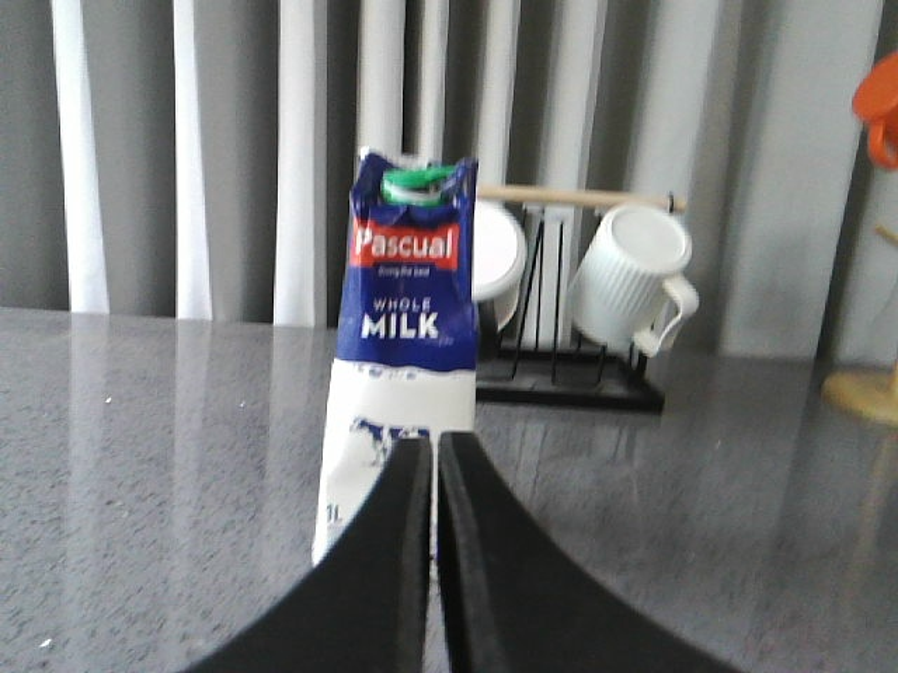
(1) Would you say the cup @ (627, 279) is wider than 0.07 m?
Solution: Yes.
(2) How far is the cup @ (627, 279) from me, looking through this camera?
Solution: 22 in.
